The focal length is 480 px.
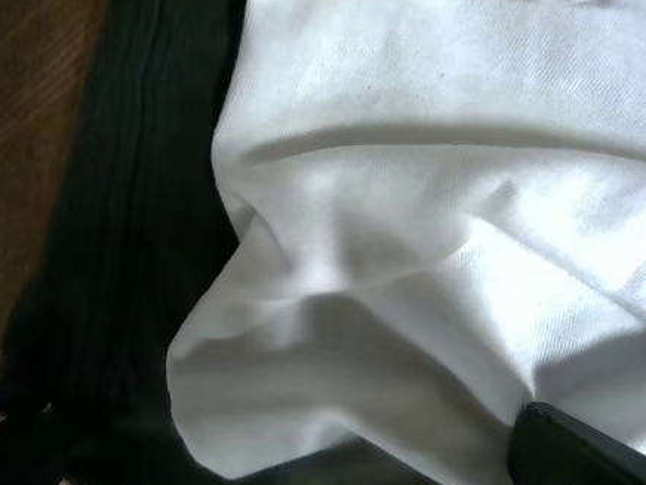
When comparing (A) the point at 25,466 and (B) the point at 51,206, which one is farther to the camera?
(B) the point at 51,206

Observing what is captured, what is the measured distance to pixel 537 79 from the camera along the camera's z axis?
8.7 cm

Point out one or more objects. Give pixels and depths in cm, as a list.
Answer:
- crumpled white garment [455,239]: 8.9 cm
- black garment [128,208]: 9.9 cm

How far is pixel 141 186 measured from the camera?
0.322ft

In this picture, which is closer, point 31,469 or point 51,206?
point 31,469

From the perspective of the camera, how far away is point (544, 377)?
0.312 ft

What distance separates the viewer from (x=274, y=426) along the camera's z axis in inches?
3.71

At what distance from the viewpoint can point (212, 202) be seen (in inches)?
3.84

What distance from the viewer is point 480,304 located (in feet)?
0.296

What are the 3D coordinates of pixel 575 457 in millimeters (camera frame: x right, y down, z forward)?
(40, 34, 78)

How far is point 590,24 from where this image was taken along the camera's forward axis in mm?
87

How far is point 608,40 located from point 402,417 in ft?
0.254

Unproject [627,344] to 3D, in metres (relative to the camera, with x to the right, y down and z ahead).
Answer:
(0.057, 0.019, 0.094)

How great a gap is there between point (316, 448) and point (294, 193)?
5.3cm

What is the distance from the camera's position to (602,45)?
0.285ft

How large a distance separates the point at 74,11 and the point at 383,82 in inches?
2.54

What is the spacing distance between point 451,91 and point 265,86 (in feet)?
0.109
